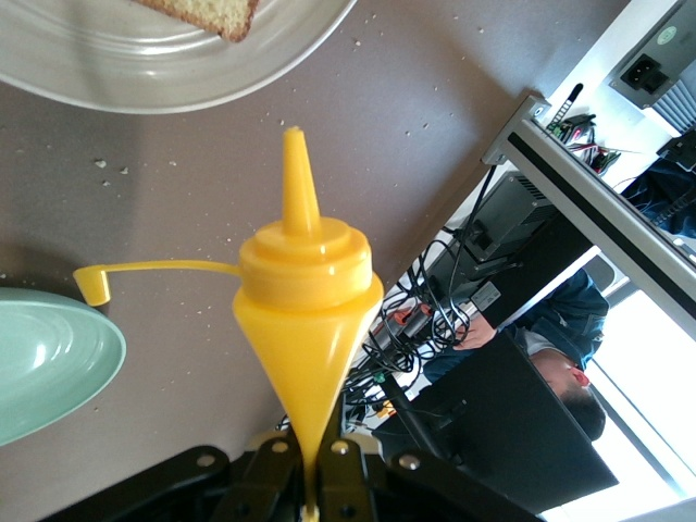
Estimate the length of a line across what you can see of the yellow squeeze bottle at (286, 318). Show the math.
True size: about 4.0 cm
Edges: (234, 303), (360, 341)
Size in pixels = sqrt((360 - 234)^2 + (341 - 303)^2) = 132 px
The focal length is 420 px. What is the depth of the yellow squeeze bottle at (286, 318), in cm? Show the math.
Distance from the camera = focal length * true size / size in pixels = 420 * 4.0 / 132 = 12.7 cm
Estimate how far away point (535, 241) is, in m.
0.63
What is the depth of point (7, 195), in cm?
21.2
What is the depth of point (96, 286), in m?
0.29
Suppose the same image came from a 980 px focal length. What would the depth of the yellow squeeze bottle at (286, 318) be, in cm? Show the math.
Distance from the camera = focal length * true size / size in pixels = 980 * 4.0 / 132 = 29.7 cm
